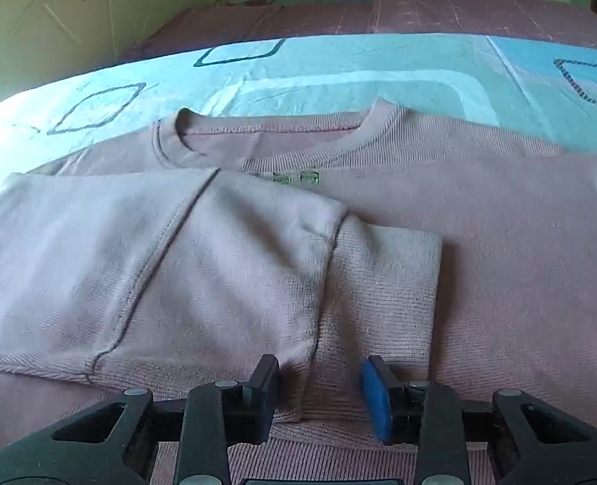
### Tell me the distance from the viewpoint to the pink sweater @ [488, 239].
20 cm.

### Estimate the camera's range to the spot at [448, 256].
19 cm.

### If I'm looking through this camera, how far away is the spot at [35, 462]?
5 cm.

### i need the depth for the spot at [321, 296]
18 cm.

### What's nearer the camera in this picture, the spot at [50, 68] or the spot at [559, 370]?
The spot at [559, 370].

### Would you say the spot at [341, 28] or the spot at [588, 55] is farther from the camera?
The spot at [341, 28].

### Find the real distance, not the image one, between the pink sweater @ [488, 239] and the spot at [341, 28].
140 cm.

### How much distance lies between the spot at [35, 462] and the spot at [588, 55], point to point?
56 cm.

